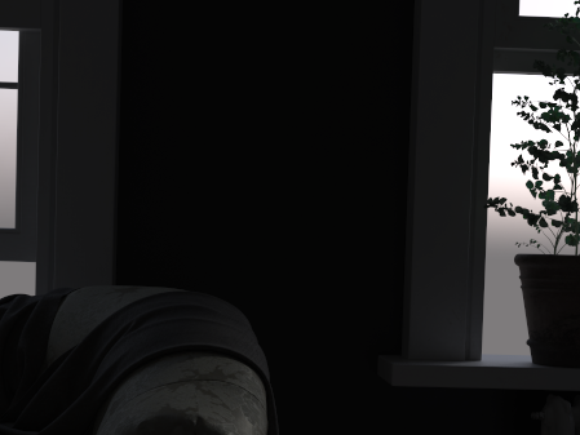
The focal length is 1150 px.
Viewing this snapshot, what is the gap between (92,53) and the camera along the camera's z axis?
3.55m

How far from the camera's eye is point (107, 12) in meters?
3.55

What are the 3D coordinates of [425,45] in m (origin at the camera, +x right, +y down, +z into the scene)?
(0.42, -0.53, 3.62)

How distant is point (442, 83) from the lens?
11.9 ft

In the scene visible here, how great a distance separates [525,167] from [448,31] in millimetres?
495

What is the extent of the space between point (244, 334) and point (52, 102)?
140cm

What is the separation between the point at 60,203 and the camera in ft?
11.6

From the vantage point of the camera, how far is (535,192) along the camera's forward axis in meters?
3.69

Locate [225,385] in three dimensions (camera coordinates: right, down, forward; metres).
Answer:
(-0.13, 0.33, 2.21)

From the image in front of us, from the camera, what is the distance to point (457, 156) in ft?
11.9

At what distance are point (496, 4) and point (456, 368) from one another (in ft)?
3.78

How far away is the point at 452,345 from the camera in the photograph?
360 cm

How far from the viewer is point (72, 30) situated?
11.6 feet

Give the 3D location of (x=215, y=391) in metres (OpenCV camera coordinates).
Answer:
(-0.14, 0.33, 2.17)

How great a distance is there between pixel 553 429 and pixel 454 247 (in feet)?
2.09

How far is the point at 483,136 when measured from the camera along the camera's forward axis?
144 inches
